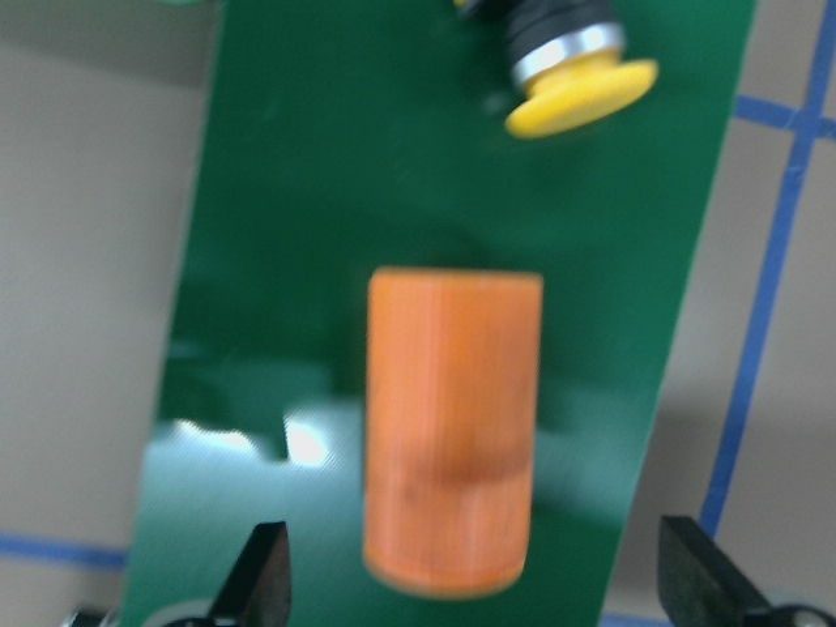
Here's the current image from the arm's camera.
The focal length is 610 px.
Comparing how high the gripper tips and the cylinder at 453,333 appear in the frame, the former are lower.
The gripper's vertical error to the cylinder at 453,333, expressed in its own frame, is 2.1 inches up.
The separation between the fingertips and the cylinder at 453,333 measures 2.1 inches.
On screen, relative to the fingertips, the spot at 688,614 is lower.
